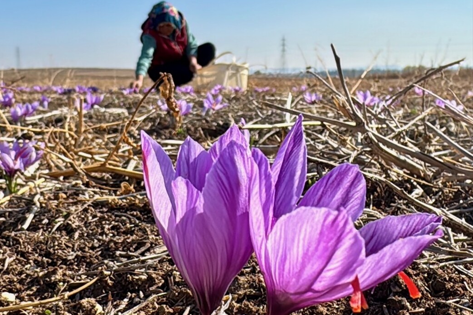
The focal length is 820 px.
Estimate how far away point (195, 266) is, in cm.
29.7
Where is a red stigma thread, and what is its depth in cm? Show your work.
Pixel: (357, 297)
Opposite edges: (356, 276), (358, 312)
Apparent size = √((358 − 356)² + (312 − 276)²) = 36 px
Actual size ≈ 1.3 cm
Distance = focal length × actual size ÷ apparent size = 820 × 1.3 ÷ 36 = 29.6 cm
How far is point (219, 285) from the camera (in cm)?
29.7
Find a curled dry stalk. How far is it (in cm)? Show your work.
Pixel: (170, 104)
Opposite edges: (101, 164), (173, 82)
Apparent size = √((173 − 101)² + (164 − 82)²) = 109 px
Actual size ≈ 5.1 cm
Distance = focal length × actual size ÷ apparent size = 820 × 5.1 ÷ 109 = 38.4 cm
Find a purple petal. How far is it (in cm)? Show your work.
Pixel: (260, 204)
Opposite edges: (259, 149), (260, 265)
Apparent size = √((260 − 259)² + (265 − 149)²) = 116 px
Actual size ≈ 4.1 cm
Distance = focal length × actual size ÷ apparent size = 820 × 4.1 ÷ 116 = 29.0 cm
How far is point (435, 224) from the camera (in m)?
0.29
